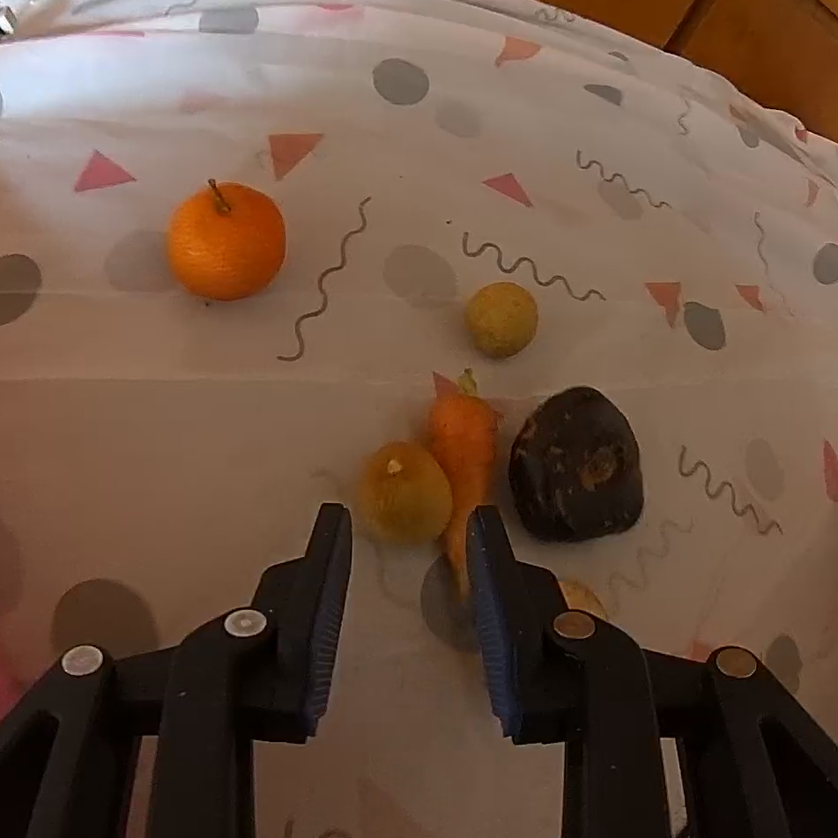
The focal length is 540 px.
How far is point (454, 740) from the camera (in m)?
0.125
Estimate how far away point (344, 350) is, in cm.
17.9
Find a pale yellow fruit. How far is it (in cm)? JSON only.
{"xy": [500, 320], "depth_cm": 18.5}
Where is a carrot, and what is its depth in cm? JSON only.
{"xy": [465, 461], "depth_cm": 15.4}
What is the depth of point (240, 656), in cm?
6.3
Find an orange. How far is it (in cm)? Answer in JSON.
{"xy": [227, 241], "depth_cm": 15.2}
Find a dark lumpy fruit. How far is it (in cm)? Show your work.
Position in the image: (575, 465)
Edge pixels: (566, 389), (581, 541)
Span in the image = sqrt((581 - 566)^2 + (541 - 389)^2) = 153 px
Real span ≈ 4.7 cm
Depth = focal length * real span / span in the image = 540 * 4.7 / 153 = 16.6 cm
